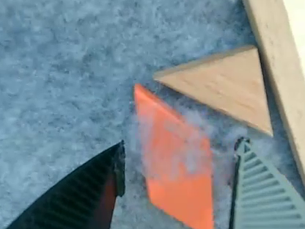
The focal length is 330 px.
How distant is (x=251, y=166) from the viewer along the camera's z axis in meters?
0.107

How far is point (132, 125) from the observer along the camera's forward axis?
0.123 metres

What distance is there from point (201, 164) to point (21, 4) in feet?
0.263

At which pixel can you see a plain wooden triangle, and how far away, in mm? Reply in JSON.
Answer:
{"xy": [226, 84], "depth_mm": 108}

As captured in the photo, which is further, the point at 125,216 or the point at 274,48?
the point at 125,216

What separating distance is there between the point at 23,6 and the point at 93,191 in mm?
63

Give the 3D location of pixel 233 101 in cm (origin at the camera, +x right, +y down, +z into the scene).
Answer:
(2.7, -0.5, 11.0)

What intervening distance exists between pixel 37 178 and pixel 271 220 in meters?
0.090

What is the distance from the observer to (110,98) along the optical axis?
0.118 m

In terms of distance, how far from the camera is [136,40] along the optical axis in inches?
4.30

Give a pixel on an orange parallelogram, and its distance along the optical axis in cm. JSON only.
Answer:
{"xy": [175, 161], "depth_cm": 11.7}

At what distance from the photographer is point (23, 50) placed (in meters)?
0.110

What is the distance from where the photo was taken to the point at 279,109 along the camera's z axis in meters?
0.115

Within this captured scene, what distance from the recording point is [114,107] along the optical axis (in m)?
0.120

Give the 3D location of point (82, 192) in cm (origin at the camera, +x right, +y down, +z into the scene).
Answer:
(-2.2, 2.4, 10.3)

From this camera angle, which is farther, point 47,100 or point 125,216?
point 125,216

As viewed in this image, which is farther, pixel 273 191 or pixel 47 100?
pixel 47 100

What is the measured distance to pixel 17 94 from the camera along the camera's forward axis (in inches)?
4.63

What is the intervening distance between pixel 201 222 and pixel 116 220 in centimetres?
3.8
